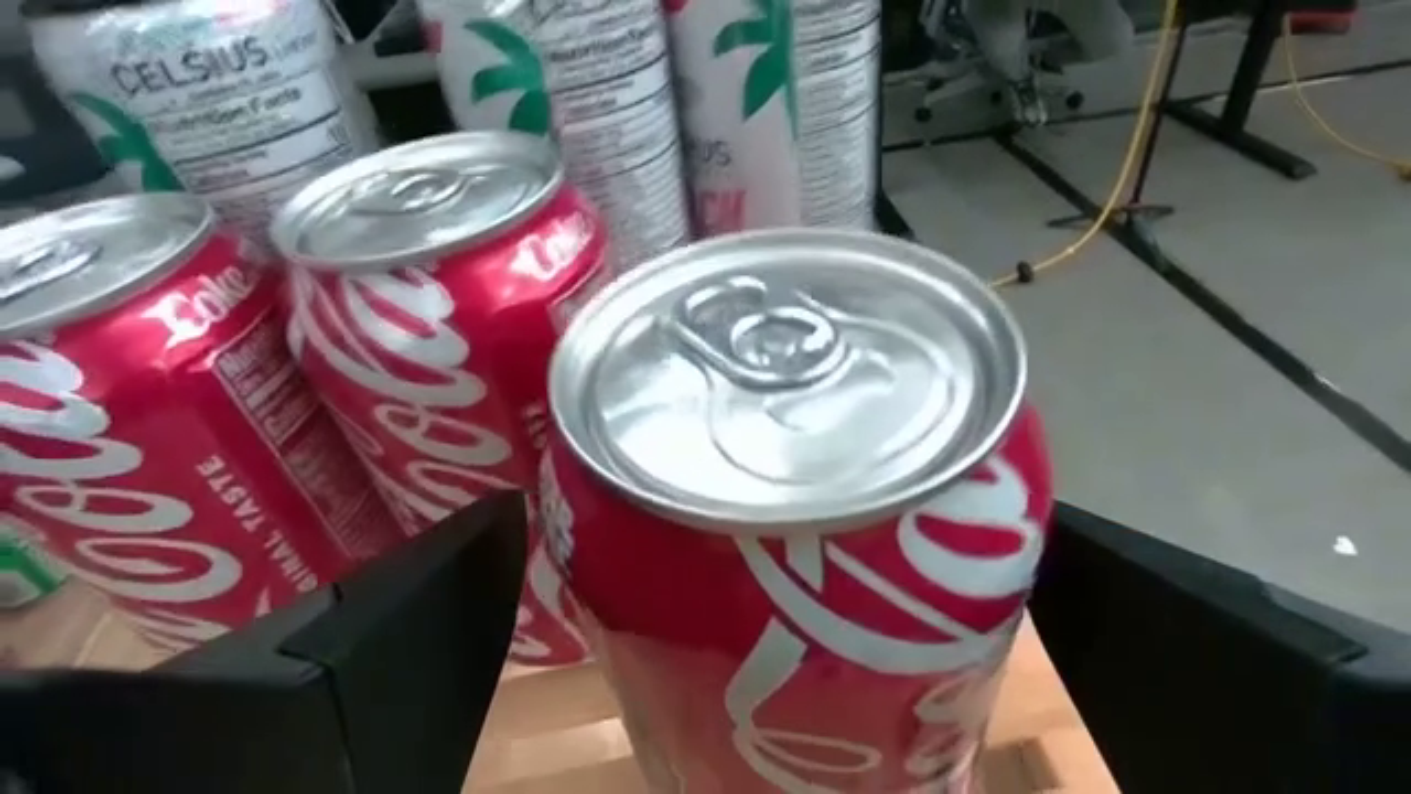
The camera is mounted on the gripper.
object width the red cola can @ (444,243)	5.7 cm.
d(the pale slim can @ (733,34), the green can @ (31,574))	53.7 cm.
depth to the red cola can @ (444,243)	11.6 cm.
